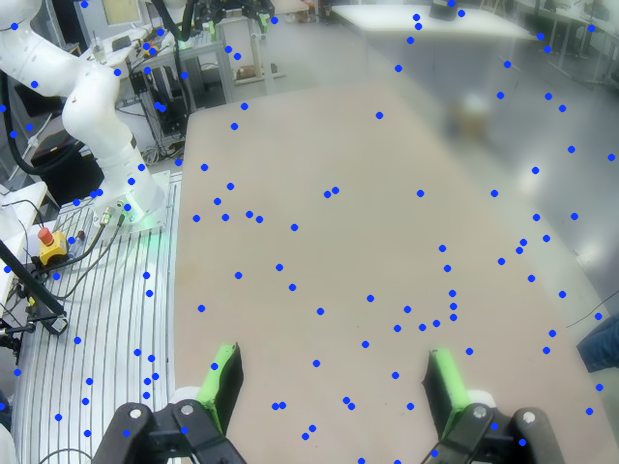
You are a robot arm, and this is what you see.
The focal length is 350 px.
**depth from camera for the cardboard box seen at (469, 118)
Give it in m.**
2.167 m, roughly.

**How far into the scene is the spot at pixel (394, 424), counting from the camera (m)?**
Roughly 0.392 m from the viewpoint.

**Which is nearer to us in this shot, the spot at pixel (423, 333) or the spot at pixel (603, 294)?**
The spot at pixel (423, 333) is nearer.

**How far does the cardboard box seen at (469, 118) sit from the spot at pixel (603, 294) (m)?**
1.473 m or so.

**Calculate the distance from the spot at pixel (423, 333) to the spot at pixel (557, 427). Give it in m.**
I get 0.256 m.

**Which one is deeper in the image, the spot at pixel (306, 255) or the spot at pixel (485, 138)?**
My answer is the spot at pixel (485, 138).

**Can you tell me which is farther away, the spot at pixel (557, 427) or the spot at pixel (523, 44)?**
The spot at pixel (523, 44) is more distant.

